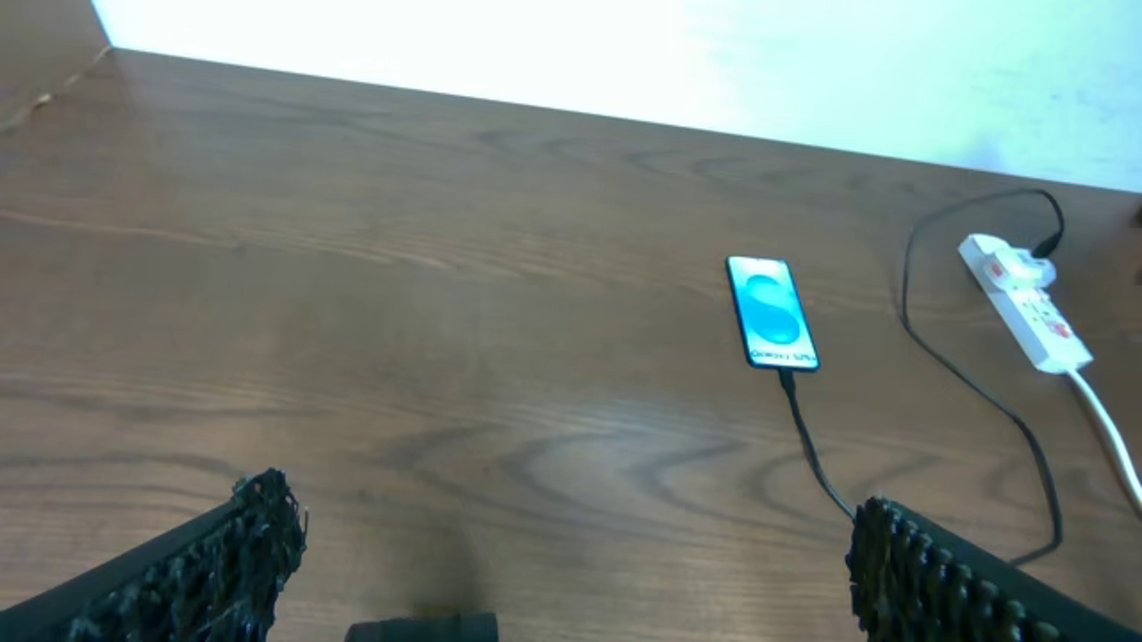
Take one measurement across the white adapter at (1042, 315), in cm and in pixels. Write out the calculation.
True span ≈ 17.9 cm
Endpoints: (990, 236), (1078, 368)
Span in pixels = √((1078 - 990)² + (368 - 236)²) = 159 px
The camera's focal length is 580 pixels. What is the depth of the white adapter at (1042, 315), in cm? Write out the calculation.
Distance from the camera = focal length · true span / span in pixels = 580 · 17.9 / 159 = 65.3 cm
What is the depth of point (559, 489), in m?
0.47
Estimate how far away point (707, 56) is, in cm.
79.0
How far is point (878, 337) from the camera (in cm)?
63.1
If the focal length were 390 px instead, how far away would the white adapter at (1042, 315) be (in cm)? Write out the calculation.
Distance from the camera = focal length · true span / span in pixels = 390 · 17.9 / 159 = 43.9 cm
